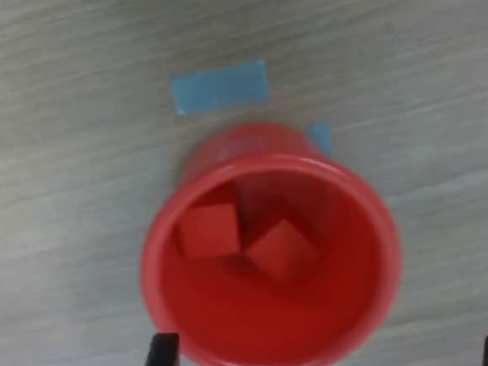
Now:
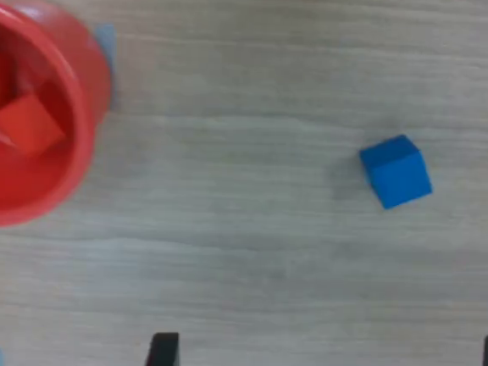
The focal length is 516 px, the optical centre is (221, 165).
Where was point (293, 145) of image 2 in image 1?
out of view
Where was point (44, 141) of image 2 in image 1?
[299, 261]
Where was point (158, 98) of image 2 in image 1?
[383, 179]
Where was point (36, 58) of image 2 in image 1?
[258, 178]
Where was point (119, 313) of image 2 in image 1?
out of view
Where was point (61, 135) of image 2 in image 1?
[314, 249]
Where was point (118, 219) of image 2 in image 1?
hidden
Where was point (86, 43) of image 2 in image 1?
[316, 151]
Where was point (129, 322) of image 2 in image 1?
out of view
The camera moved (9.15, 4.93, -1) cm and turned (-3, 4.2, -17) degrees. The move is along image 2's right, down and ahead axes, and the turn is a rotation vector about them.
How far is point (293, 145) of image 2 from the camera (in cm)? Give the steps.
Match in image 1: out of view, so can't triangulate
Depth by eye ~ 28.4 cm
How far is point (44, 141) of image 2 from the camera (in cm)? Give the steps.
Match in image 1: (299, 261)
Lens distortion: small
Corrected for the turn = (299, 261) rotated by (3, -4.2, 17) degrees = (234, 246)
Disparity in x = 234 - 44 = 190 px
Pixels from centre = 234 - 221 = 13 px
Depth = (focal length * move right - pixels from centre * move ahead) / disparity = (516 * 9.15 - 13 * (-1)) / 190 = (4721.4 - (-13)) / 190 = 4734.4 / 190 = 24.9 cm
